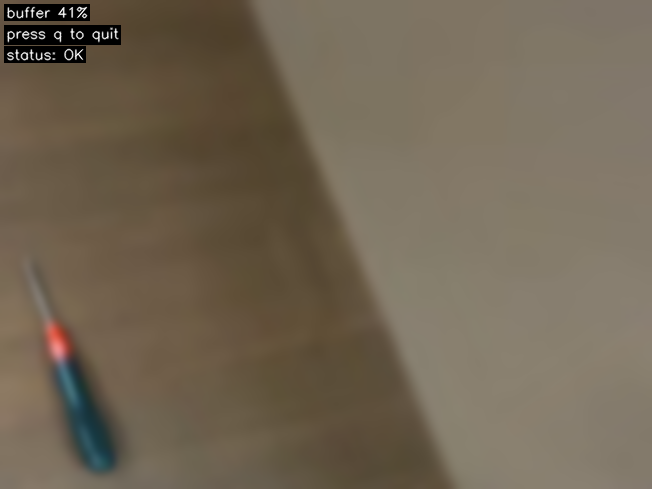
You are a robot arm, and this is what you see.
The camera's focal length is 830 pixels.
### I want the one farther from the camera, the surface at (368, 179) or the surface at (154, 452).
surface at (368, 179)

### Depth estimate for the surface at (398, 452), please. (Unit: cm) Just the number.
60.2

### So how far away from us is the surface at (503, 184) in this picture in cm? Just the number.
56.7

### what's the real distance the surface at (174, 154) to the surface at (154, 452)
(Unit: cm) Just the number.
22.7

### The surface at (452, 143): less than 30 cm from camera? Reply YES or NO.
NO.

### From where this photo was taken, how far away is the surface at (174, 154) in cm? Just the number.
62.1

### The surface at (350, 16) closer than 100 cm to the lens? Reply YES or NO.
YES.

